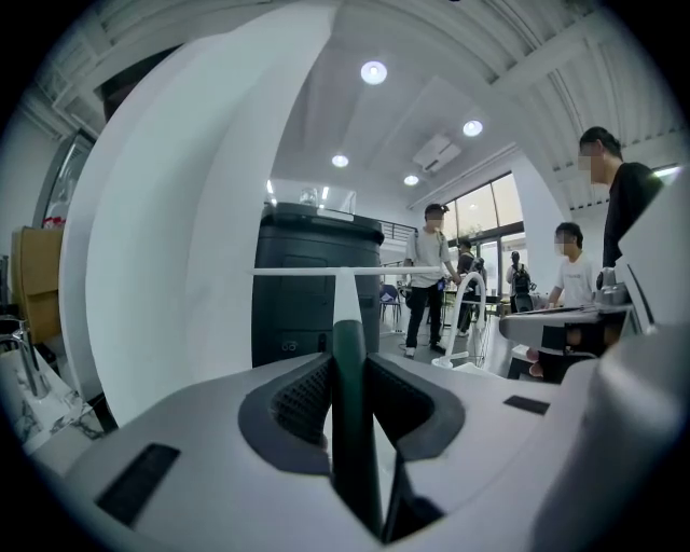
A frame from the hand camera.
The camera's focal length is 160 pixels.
> Does the camera see the squeegee at (345,294) from a shorter distance than point (270,285)?
Yes
> Say the depth of point (337,364). Report lengths in centimeters. Roughly is fine. Leave out the unit.
10
> Compared with point (208,342), is point (353,201) closer to the camera?
No
> Find the depth of point (203,281). Report lengths in centimeters. Roughly is fine. Leave out the unit.
15
> Please tell me the depth of point (214,197) as seen from the camera. Report lengths in centimeters. Roughly is fine. Leave out the unit.
15
> What's the camera's distance to point (493,266)? Report lengths in centimeters. Roughly is fine. Leave out the unit.
433
> how far between point (353,201) and point (270,285)
Report lengths in centimeters. Roughly is fine. Leave out the unit.
604
